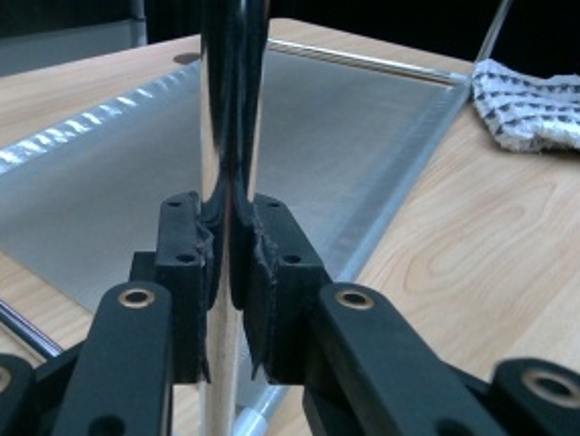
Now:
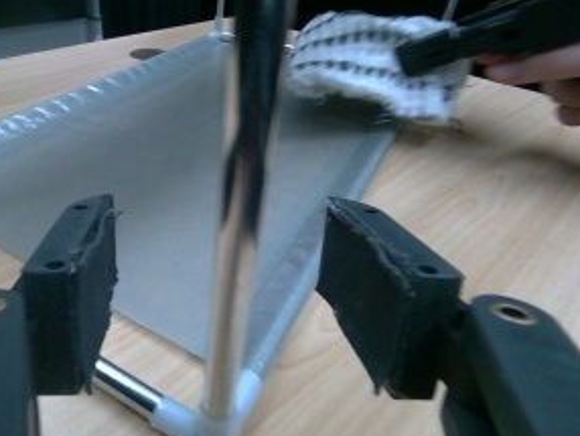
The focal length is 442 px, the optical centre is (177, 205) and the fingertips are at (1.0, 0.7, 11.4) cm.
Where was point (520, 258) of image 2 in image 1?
[568, 270]
